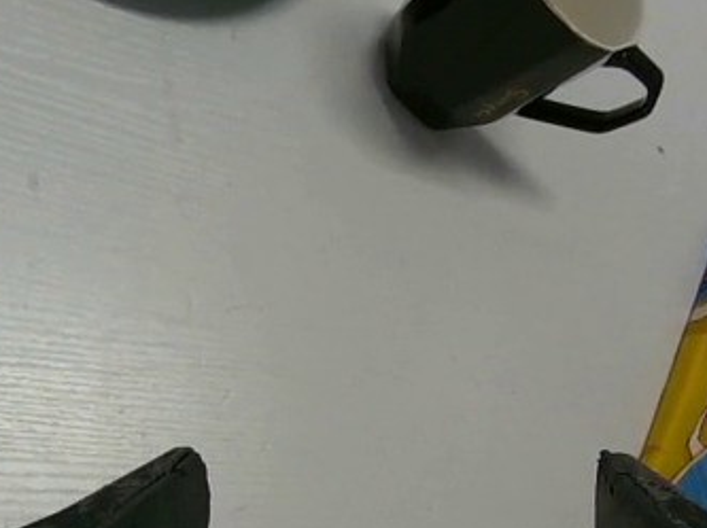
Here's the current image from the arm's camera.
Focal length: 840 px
1. Want the dark mug closer to the image centre? Push it from which side, right or left?
right
2. To retreat from the dark mug, should a gripper at the image's centre head left or right in the picture?
left
